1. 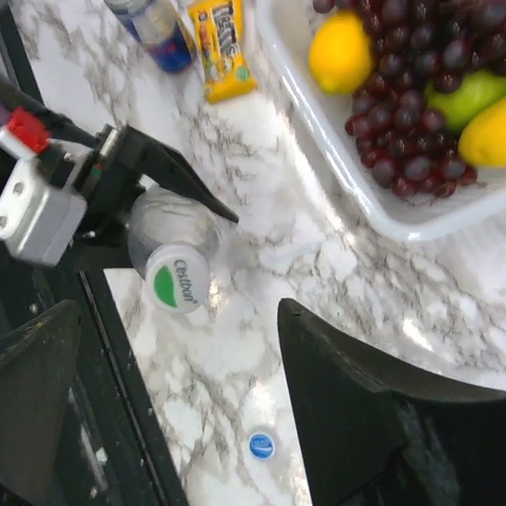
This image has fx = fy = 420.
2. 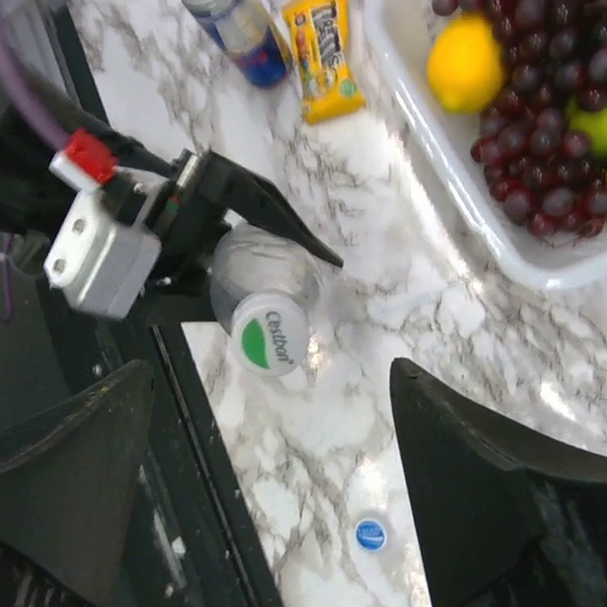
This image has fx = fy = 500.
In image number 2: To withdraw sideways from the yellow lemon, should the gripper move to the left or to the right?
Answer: left
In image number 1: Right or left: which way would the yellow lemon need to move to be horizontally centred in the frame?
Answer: left
